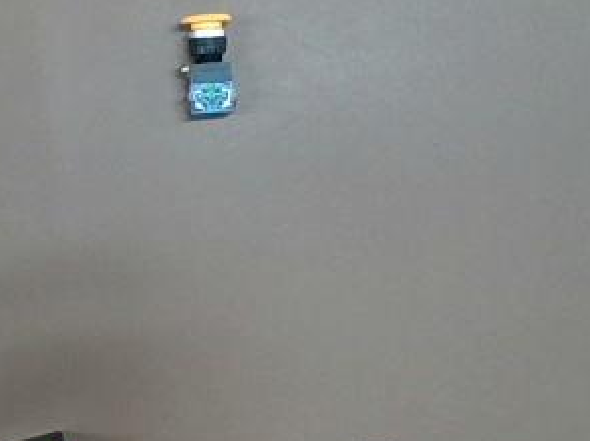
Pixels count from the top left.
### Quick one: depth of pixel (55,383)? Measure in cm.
Depth: 62 centimetres.

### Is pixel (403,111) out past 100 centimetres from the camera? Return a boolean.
False

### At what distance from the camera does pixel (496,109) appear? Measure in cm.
66 centimetres from the camera.

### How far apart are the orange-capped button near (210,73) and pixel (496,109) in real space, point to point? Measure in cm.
Close to 24 centimetres.

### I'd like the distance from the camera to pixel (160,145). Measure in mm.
Depth: 613 millimetres.

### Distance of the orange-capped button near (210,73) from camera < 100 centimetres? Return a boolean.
True

